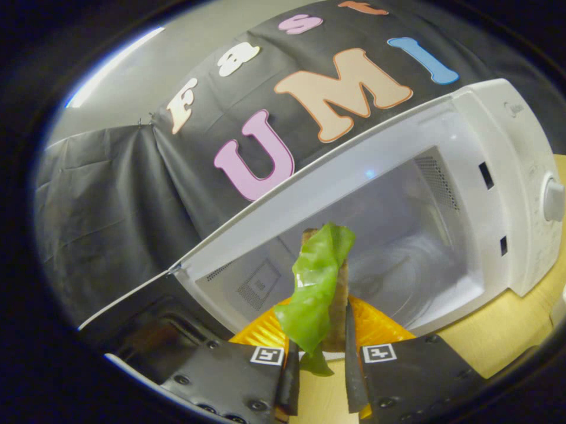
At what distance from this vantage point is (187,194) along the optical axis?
0.810m

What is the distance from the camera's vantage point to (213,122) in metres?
0.666

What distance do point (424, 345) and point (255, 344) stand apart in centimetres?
7.9

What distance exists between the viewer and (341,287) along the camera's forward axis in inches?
4.42

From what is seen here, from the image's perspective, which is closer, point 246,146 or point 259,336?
point 259,336

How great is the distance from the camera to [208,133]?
68.6 centimetres

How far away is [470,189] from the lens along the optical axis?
0.279 feet

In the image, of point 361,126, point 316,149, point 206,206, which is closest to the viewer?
point 361,126

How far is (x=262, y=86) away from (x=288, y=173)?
1.283ft

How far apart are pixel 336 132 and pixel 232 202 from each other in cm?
46.5

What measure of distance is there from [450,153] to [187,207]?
0.942m

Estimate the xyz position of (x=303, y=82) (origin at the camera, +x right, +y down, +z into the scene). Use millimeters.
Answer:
(40, -481, 483)

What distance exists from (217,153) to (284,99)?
0.337 meters

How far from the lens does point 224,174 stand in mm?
694

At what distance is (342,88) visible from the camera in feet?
1.460

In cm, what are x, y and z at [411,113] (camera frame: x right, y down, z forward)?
(7.5, -7.2, 8.3)

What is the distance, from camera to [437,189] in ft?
0.448

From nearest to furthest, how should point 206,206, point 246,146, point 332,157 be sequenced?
point 332,157 → point 246,146 → point 206,206

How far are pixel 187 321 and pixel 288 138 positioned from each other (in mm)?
880

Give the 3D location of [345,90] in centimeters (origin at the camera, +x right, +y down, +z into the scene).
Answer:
(16.3, -42.0, 44.5)

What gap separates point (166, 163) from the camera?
84.1cm

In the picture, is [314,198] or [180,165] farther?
[180,165]
